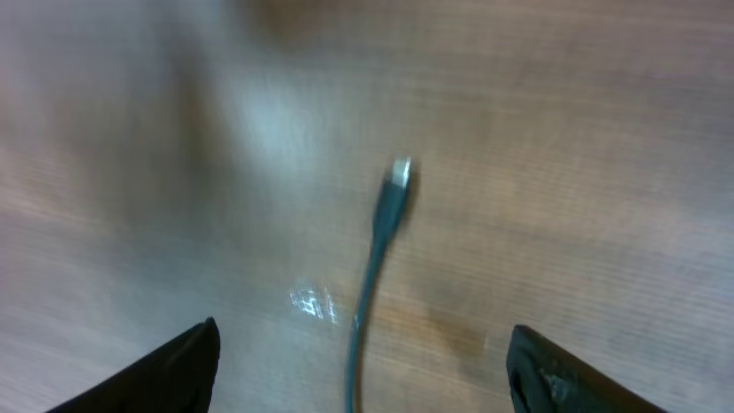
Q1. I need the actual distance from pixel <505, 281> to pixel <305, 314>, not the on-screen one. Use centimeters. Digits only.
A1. 9.3

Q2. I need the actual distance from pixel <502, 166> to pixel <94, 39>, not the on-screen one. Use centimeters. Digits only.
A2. 20.5

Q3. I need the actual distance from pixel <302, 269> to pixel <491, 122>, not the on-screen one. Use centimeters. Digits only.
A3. 10.5

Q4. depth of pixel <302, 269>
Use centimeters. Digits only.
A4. 17.6

